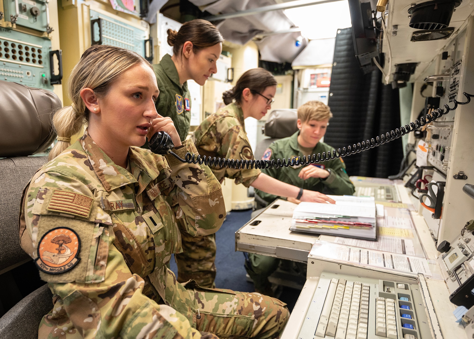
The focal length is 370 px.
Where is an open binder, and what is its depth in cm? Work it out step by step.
Pixel: (338, 217)
Edges: (292, 218), (376, 217)
Size in pixels = √((376 − 292)² + (218 − 217)²) = 84 px
Actual size ≈ 29.3 cm
Distance from the camera = focal length × actual size ÷ size in pixels = 370 × 29.3 ÷ 84 = 129.1 cm
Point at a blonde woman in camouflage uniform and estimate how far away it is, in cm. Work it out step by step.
Pixel: (126, 218)
Edges: (76, 66), (169, 337)
Size in pixels = √((169 − 76)² + (337 − 66)²) = 287 px
Actual size ≈ 71.7 cm
Distance from the camera = focal length × actual size ÷ size in pixels = 370 × 71.7 ÷ 287 = 92.4 cm
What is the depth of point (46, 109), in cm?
108.8
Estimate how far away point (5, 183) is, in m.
0.96
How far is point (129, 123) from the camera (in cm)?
94.0
